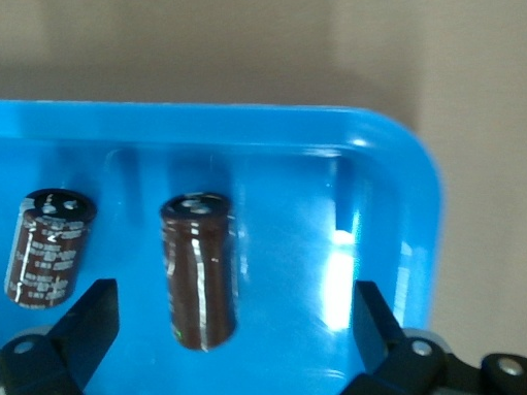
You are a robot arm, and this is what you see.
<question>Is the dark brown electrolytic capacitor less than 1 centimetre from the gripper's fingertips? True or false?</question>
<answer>False.</answer>
